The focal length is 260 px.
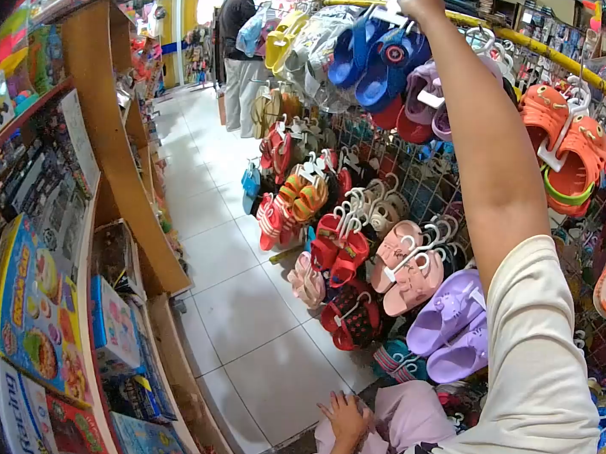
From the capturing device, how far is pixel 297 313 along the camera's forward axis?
1.176 metres

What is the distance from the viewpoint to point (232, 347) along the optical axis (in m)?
1.064

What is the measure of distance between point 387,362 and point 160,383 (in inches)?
27.10

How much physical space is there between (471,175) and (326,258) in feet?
1.876

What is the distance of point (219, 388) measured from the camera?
0.903 meters

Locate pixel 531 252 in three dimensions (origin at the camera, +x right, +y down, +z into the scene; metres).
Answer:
(0.144, 0.016, 0.119)

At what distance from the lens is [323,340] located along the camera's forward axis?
108.5 cm

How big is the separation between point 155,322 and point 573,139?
130.6 cm

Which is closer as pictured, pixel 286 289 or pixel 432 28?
pixel 432 28

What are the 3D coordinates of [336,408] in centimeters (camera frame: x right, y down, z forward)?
(6.2, 42.3, 50.1)

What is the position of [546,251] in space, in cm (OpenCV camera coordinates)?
(15.6, 1.5, 11.4)

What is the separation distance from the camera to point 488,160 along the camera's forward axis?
5.99 inches

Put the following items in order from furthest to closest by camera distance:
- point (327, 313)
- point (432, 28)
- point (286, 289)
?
point (286, 289) > point (327, 313) > point (432, 28)

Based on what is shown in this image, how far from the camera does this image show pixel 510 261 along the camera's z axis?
130 mm

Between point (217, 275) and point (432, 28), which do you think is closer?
point (432, 28)

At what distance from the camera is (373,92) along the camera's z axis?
343mm

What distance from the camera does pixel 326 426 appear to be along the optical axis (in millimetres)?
482

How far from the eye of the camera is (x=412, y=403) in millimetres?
518

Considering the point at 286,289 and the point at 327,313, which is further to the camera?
the point at 286,289

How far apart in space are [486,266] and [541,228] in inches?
2.01

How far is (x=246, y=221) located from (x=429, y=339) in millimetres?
1362

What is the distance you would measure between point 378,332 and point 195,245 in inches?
47.37

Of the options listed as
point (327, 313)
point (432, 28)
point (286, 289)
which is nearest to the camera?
point (432, 28)
